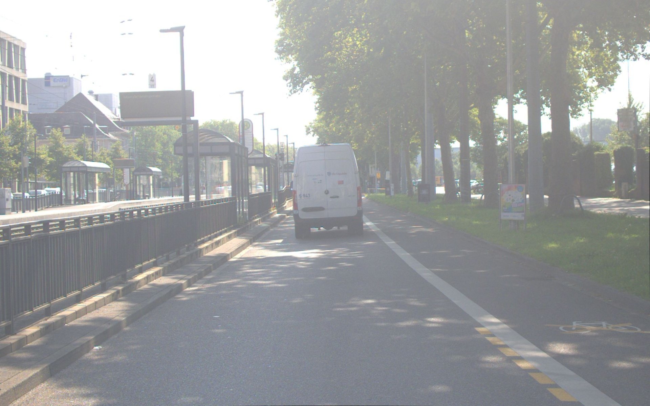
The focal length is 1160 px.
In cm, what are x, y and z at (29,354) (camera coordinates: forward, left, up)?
(968, 245, -129)

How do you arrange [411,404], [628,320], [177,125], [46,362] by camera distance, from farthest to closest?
[177,125] > [628,320] > [46,362] > [411,404]

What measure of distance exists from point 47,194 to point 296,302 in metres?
57.4

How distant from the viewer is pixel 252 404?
802cm

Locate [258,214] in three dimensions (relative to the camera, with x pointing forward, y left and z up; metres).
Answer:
(40.26, 2.24, -0.53)

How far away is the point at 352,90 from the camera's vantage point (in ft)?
210

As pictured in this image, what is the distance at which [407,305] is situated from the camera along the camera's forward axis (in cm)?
1446

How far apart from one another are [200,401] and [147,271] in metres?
9.52

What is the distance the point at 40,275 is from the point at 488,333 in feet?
14.6

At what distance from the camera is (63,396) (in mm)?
8281

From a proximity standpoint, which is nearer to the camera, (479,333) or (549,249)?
(479,333)

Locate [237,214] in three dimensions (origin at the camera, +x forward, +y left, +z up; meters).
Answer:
(31.92, 2.36, -0.42)

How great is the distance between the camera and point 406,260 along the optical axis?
22533 mm

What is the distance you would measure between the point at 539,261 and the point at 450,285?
3.73m

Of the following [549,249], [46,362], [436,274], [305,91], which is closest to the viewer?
[46,362]

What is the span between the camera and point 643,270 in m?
16.4

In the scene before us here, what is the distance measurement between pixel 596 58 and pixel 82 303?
4431cm

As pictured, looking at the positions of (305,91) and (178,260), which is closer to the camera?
(178,260)

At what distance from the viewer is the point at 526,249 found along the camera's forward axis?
22784 mm

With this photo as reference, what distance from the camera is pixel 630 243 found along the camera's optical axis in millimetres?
22549

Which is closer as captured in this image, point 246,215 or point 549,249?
point 549,249

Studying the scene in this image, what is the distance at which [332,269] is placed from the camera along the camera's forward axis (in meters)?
20.9

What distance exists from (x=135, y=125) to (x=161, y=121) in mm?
596
